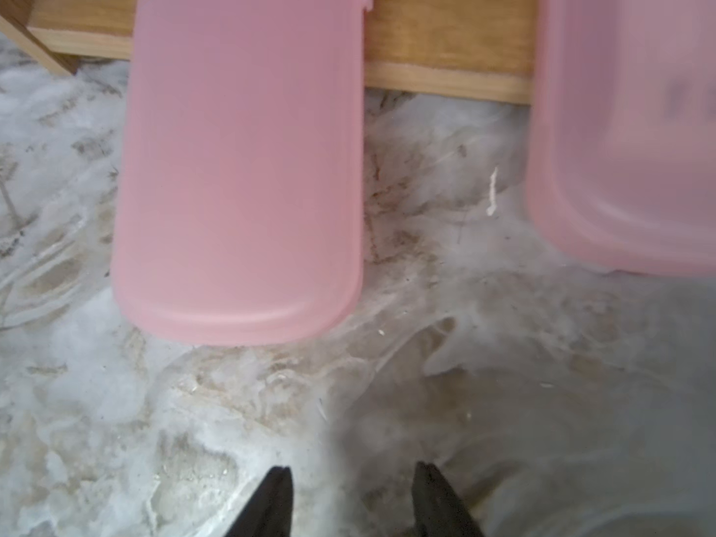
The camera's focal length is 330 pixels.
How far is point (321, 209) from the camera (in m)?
0.091
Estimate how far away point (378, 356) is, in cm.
12.2
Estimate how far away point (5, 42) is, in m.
0.165
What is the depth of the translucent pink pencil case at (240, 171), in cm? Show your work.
True size ≈ 7.1 cm
Edges: (122, 170), (361, 173)
Size in pixels = √((361 - 122)² + (173 - 170)²) = 239 px
Depth = focal length × true size / size in pixels = 330 × 7.1 / 239 = 9.8 cm
